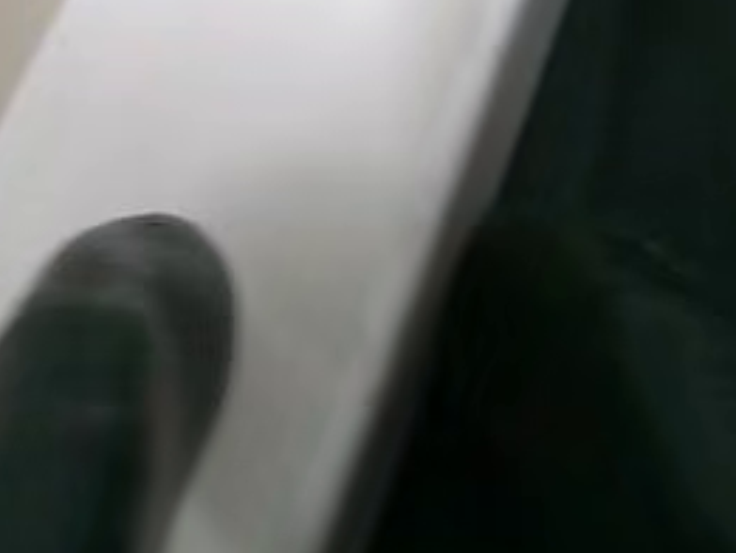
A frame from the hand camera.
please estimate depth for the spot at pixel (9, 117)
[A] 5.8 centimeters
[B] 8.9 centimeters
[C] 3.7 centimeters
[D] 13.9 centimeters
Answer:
D
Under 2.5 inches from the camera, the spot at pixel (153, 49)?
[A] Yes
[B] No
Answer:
B
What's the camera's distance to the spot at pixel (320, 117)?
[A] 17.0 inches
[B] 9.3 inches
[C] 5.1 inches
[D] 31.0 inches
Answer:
C
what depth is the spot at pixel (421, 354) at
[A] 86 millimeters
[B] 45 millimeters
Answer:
A
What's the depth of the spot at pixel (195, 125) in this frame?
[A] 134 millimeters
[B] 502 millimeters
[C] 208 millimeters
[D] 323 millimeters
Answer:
A
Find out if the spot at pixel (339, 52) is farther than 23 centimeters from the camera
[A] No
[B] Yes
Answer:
A
